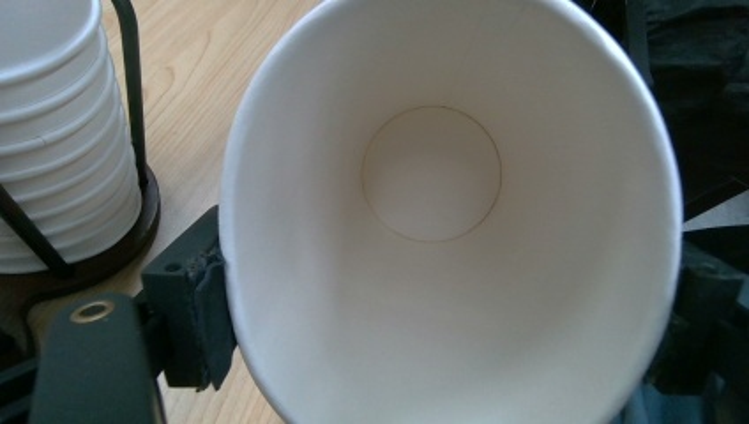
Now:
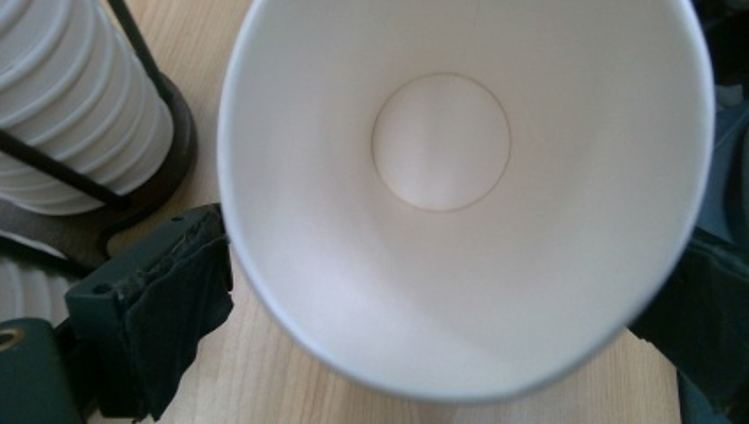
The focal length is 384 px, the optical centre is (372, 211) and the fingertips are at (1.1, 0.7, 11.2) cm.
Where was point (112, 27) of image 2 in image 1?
[119, 102]
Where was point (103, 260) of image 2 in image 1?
[21, 326]
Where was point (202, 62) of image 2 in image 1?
[182, 159]
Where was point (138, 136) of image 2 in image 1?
[110, 211]
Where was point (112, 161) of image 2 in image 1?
[76, 229]
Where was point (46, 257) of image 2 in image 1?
out of view
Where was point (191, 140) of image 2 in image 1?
[154, 223]
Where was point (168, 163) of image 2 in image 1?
[125, 241]
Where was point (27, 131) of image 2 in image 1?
[20, 187]
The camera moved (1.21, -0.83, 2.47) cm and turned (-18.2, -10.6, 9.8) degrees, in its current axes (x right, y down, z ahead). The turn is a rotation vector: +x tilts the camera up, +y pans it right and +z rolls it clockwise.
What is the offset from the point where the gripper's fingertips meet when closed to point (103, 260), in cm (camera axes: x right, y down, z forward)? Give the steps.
Same point in image 1: (21, 326)
Lens distortion: small
Corrected for the turn = (21, 326) rotated by (18.2, 10.6, -9.8) degrees = (158, 237)
Shift in x = 158 − 103 = 55 px
Pixels from centre = 158 − 372 = -214 px
Depth = (focal length × move right − pixels from centre × move ahead) ÷ shift = (384 × 1.21 − (-214) × 2.47) ÷ 55 = (464.64 − (-528.58)) ÷ 55 = 993.22 ÷ 55 = 18.1 cm
Right of the camera ≈ -12.8 cm
Down from the camera ≈ 2.4 cm
From the fingertips = (right, down, depth) − fingertips = (-12.8, 2.4, 18.1) − (1.1, 0.7, 11.2) = (-13.9, 1.7, 6.9) cm
Would closing now pinch that exact spot? no
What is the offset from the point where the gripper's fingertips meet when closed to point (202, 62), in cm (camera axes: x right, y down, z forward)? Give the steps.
Same point in image 1: (182, 159)
Lens distortion: small
Corrected for the turn = (182, 159) rotated by (18.2, 10.6, -9.8) degrees = (236, 63)
Shift in x = 236 − 202 = 34 px
Pixels from centre = 236 − 372 = -136 px
Depth = (focal length × move right − pixels from centre × move ahead) ÷ shift = (384 × 1.21 − (-136) × 2.47) ÷ 34 = (464.64 − (-335.92)) ÷ 34 = 800.56 ÷ 34 = 23.5 cm
Right of the camera ≈ -10.6 cm
Down from the camera ≈ -9.2 cm
From the fingertips = (right, down, depth) − fingertips = (-10.6, -9.2, 23.5) − (1.1, 0.7, 11.2) = (-11.7, -9.9, 12.3) cm
Would closing now pinch that exact spot? no
